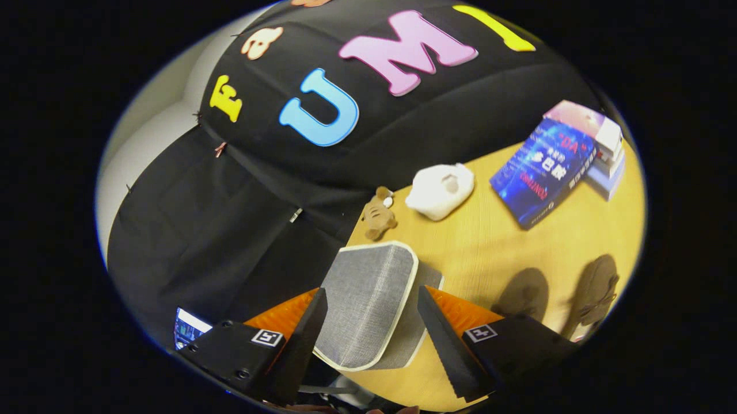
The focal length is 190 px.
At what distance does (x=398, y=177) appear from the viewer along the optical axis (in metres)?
0.774

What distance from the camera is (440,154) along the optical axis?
24.23 inches

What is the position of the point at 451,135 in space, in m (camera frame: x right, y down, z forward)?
(0.257, -0.299, 0.538)

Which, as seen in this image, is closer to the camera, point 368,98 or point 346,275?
point 346,275

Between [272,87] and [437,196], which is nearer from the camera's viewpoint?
[437,196]

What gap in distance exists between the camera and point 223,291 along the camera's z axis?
26.64 inches

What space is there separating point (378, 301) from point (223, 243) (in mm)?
957

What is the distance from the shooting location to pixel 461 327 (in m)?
0.076

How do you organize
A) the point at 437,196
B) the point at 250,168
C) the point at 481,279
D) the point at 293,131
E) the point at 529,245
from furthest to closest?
the point at 250,168 → the point at 293,131 → the point at 437,196 → the point at 481,279 → the point at 529,245

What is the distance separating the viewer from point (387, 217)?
0.648m

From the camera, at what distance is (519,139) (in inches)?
17.07

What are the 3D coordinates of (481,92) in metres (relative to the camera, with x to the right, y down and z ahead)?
(0.315, -0.414, 0.371)

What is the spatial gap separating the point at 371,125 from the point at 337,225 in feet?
2.415

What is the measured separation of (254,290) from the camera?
31.33 inches

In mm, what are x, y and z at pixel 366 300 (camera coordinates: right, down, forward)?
(-12, 151, 262)

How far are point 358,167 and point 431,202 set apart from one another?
0.446 metres

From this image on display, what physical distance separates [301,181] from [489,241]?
0.966m

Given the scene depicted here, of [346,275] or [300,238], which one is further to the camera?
[300,238]

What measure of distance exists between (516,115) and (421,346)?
29.65 inches

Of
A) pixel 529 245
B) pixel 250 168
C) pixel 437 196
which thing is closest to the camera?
pixel 529 245

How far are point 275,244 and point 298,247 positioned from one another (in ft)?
0.456

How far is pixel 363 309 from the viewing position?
0.254m

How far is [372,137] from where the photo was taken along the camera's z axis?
2.105 ft
